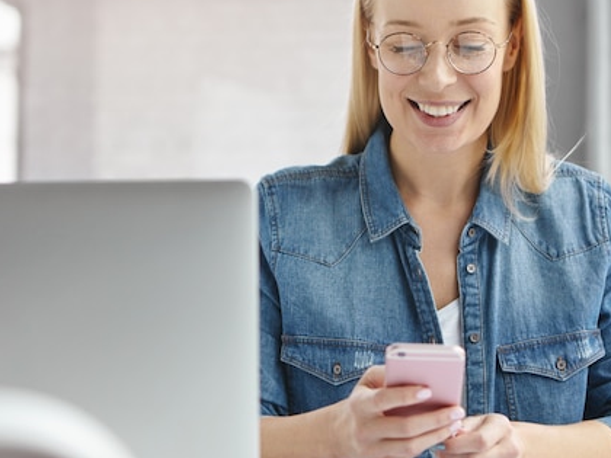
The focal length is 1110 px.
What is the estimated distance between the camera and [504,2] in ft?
5.69

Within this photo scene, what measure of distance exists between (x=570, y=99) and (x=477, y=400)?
113 cm

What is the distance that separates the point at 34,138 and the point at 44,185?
2.25 meters

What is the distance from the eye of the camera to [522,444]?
1342 millimetres

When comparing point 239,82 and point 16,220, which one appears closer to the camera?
point 16,220

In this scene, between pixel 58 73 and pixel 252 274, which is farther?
pixel 58 73

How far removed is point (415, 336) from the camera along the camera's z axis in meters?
1.71

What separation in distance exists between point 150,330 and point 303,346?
0.73 m

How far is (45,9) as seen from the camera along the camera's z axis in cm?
320

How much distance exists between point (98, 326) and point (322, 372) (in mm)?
739

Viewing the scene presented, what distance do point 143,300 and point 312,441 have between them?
0.44 meters

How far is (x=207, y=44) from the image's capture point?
315 cm

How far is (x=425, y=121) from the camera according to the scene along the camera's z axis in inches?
67.4

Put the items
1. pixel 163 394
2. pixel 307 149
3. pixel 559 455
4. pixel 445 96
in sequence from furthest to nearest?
1. pixel 307 149
2. pixel 445 96
3. pixel 559 455
4. pixel 163 394

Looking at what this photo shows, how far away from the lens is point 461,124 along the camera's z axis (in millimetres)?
1707

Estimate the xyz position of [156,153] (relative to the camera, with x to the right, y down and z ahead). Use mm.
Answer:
(-429, -218, 3174)

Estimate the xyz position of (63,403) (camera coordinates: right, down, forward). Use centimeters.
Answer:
(-22, 16, 101)

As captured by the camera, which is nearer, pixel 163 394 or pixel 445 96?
pixel 163 394

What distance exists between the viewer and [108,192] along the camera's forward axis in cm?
102

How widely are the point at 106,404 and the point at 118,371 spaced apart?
3 centimetres

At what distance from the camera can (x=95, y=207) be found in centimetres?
102

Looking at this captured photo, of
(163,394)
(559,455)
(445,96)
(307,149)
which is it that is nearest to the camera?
(163,394)

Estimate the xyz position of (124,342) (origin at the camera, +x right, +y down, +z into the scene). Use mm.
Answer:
(-166, 104, 1009)
